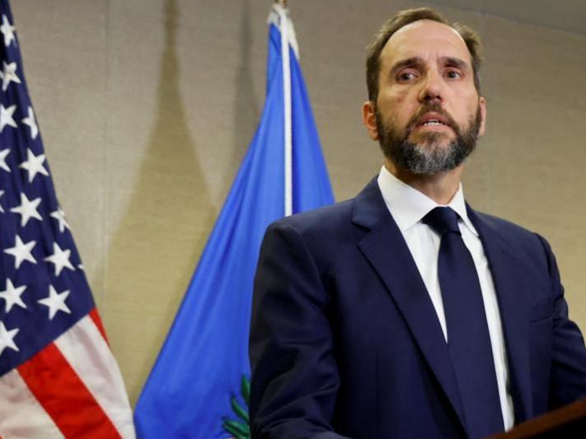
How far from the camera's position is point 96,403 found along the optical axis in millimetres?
7207

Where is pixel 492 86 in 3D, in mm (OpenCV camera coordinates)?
(876, -586, 9988)

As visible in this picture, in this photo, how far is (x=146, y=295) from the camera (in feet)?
26.9

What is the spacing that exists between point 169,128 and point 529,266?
4.61m

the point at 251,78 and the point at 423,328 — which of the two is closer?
the point at 423,328

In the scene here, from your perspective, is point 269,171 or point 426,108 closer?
point 426,108

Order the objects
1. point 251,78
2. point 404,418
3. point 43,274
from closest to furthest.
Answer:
point 404,418, point 43,274, point 251,78

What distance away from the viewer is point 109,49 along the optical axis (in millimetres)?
8439

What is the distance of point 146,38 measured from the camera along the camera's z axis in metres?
8.60

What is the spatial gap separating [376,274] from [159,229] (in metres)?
4.68

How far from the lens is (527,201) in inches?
390

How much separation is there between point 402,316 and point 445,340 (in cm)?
8

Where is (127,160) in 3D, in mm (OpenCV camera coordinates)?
(-609, -215, 8338)

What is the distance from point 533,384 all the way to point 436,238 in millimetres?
326

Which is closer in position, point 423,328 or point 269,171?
point 423,328

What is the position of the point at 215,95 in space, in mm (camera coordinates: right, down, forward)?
(-301, -480, 8763)

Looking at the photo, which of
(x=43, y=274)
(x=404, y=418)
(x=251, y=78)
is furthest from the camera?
(x=251, y=78)

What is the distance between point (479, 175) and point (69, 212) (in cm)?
232

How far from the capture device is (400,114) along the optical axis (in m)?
4.04

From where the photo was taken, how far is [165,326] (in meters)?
8.21

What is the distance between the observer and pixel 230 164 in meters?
8.70

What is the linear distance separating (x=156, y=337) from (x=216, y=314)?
1.87 feet

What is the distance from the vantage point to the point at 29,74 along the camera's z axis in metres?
8.13
